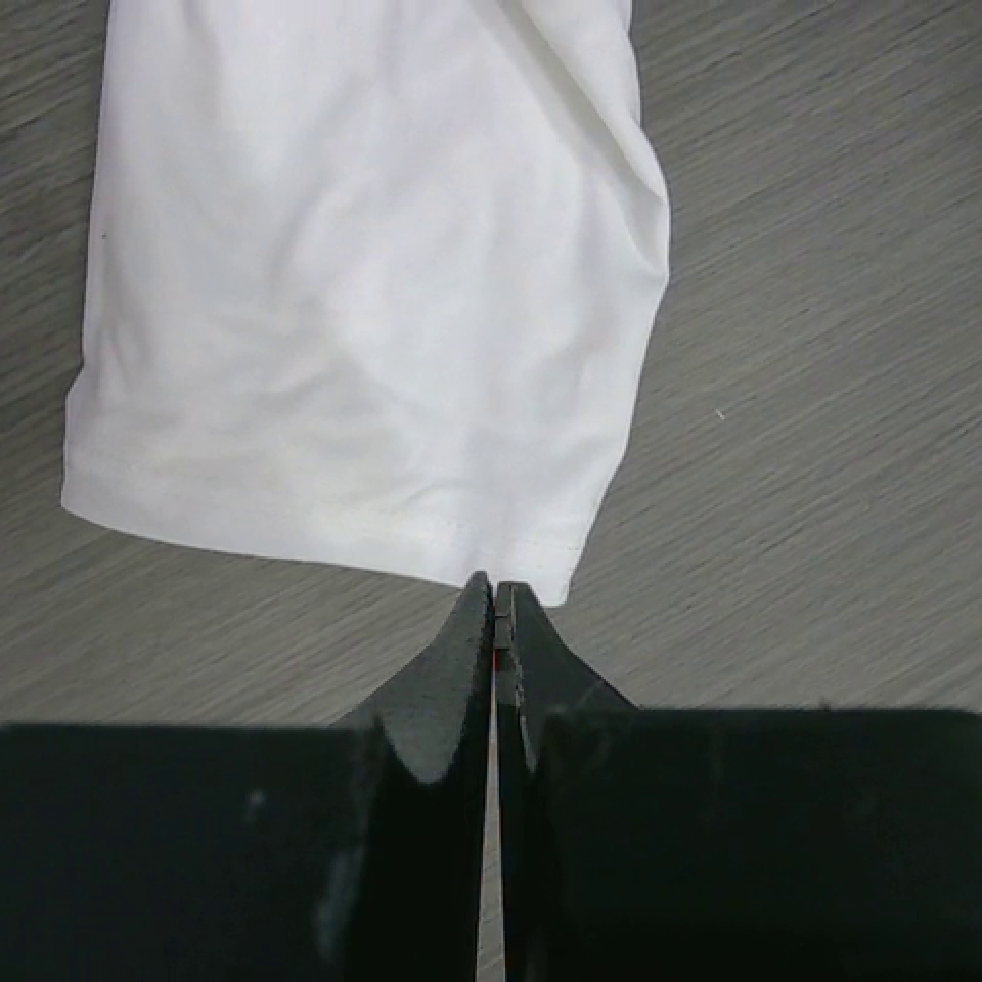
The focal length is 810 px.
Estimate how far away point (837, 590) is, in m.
0.300
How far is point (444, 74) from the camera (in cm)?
21.4
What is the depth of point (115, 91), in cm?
20.1
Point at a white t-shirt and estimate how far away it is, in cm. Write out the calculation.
Position in the image: (381, 230)
Opposite edges: (91, 248), (654, 309)
Apparent span = sqrt((654 - 91)**2 + (309 - 248)**2) = 566 px
Physical span ~ 15.4 cm
Distance from the camera = focal length * physical span / apparent span = 810 * 15.4 / 566 = 22.0 cm
